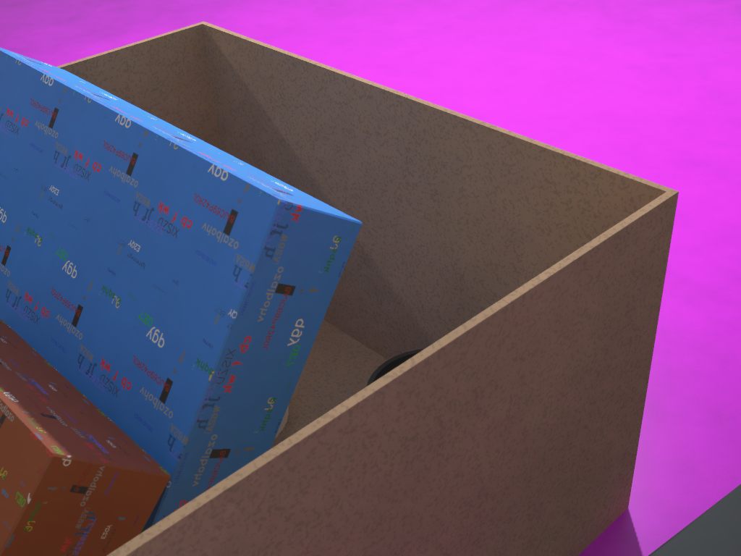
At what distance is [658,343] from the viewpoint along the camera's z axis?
0.692m

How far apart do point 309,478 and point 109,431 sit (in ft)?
0.413

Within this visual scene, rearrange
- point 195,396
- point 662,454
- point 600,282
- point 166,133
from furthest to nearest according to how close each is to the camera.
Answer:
point 662,454 → point 166,133 → point 600,282 → point 195,396

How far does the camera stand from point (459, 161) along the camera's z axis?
1.763 ft

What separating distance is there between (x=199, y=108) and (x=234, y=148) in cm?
4.1

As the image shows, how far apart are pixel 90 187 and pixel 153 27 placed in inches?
38.96

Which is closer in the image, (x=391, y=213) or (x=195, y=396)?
(x=195, y=396)

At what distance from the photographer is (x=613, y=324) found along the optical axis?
1.458ft

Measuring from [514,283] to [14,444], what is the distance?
0.986 ft

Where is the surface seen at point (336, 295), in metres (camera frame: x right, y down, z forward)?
(-0.026, 0.013, 0.702)

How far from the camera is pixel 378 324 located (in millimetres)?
676

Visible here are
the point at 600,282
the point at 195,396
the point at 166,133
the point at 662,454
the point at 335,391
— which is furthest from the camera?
the point at 335,391

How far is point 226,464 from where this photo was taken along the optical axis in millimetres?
418

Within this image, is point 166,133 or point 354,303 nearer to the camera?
point 166,133

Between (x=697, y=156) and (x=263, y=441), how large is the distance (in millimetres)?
675

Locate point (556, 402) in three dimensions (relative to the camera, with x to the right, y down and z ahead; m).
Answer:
(0.089, 0.059, 0.434)

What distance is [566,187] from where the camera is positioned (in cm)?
48.4

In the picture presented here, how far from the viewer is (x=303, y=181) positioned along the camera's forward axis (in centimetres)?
67.0

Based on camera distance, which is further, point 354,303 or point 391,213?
point 354,303

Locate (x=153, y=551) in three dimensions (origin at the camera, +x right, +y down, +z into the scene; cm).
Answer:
(-6.6, 8.3, 27.9)

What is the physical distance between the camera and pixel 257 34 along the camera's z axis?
1327 millimetres

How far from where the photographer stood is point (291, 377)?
16.74 inches

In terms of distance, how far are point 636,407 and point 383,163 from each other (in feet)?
0.718
